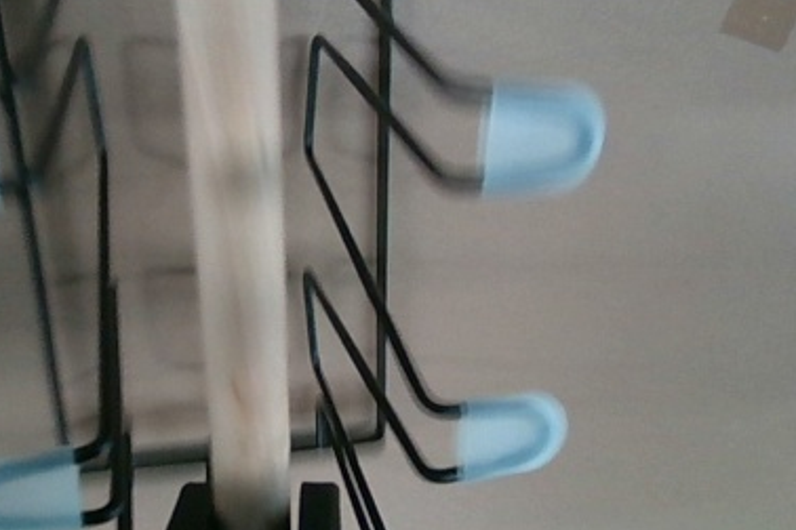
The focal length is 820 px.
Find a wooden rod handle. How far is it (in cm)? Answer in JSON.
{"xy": [228, 236], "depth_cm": 12.4}
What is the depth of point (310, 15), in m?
0.286
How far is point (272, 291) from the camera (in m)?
0.130
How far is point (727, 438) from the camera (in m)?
0.401
